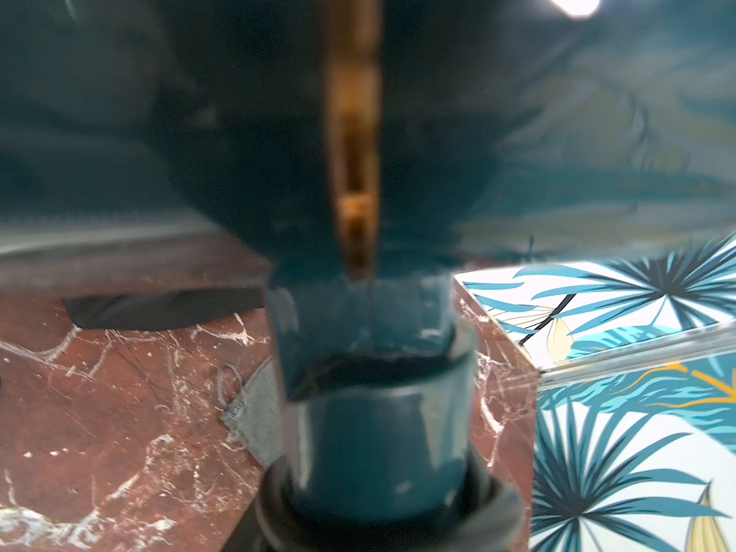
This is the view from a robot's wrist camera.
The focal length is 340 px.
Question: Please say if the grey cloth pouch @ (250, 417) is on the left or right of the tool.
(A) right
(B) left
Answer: B

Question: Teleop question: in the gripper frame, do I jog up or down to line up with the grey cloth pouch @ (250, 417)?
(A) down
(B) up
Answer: A

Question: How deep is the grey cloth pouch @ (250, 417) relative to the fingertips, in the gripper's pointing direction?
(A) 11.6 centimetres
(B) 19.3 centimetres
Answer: B

